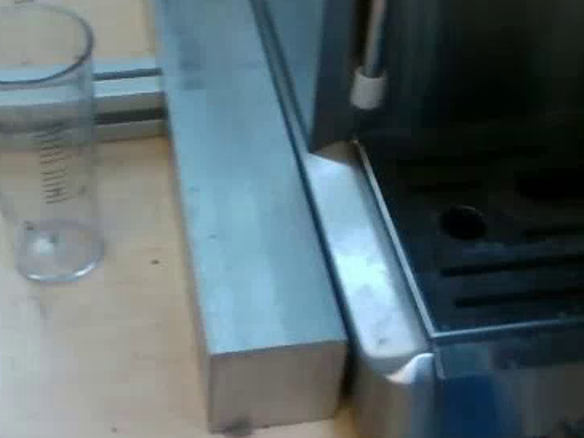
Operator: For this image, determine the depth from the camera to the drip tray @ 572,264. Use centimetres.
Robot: 37.5 centimetres
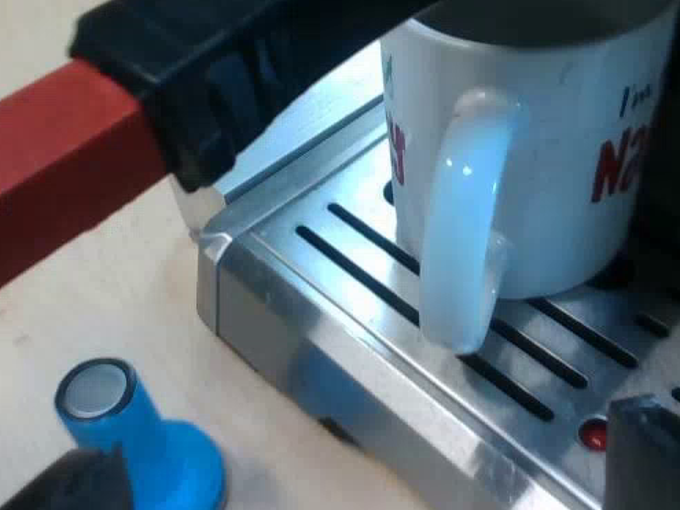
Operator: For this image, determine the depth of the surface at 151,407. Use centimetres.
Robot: 26.2 centimetres
